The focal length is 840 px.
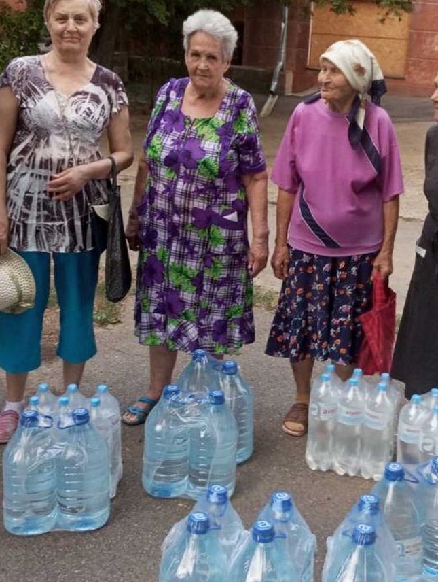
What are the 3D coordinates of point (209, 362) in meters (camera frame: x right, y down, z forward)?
(-0.04, 0.31, 3.73)

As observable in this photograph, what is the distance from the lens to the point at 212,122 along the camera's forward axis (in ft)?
11.8

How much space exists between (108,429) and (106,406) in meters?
0.09

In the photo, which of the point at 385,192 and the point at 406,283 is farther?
the point at 406,283

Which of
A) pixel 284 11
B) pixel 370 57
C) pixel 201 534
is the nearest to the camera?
pixel 201 534

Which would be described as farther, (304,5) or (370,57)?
(304,5)

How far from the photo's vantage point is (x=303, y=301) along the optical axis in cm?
384

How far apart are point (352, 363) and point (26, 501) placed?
1503mm

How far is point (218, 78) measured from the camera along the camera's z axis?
11.6 feet

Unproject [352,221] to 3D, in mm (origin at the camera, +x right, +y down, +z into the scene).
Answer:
(580, -303, 3638)

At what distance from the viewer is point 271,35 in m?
17.5

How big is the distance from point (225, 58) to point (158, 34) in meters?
11.0

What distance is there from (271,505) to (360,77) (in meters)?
1.80

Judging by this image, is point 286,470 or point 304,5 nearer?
point 286,470

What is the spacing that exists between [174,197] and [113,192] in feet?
0.94

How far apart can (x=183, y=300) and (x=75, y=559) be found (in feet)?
3.92

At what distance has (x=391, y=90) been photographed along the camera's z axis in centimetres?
1773

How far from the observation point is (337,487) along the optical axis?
3609 millimetres

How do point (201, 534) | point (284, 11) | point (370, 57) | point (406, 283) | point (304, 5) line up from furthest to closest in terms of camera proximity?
point (284, 11) → point (304, 5) → point (406, 283) → point (370, 57) → point (201, 534)

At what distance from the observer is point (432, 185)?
3457 mm

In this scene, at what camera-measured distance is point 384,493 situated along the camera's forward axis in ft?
9.34

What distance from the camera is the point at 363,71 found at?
3.44 m

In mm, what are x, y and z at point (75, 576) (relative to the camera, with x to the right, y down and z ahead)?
(-487, 974, 2994)
